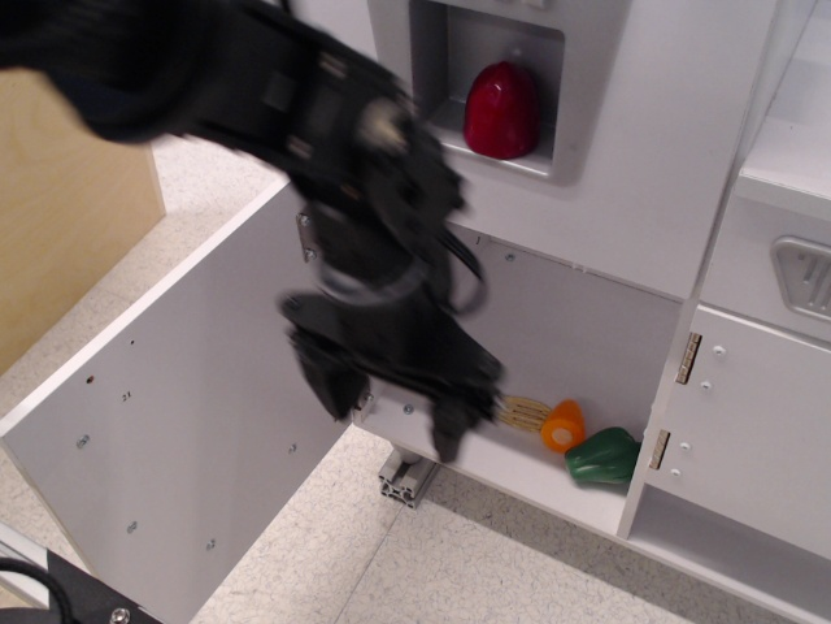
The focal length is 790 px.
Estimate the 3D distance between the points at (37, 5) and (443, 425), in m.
0.23
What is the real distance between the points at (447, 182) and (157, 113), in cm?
12.2
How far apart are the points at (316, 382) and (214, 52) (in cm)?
21.6
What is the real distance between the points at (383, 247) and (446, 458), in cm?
12.6
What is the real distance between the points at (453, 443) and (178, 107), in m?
0.21
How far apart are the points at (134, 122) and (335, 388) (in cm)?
21.3
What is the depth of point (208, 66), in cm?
15.1
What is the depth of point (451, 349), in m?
0.32
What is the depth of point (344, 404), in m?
0.37
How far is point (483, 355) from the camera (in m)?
0.31
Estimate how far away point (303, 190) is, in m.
0.27
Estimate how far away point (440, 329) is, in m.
0.32
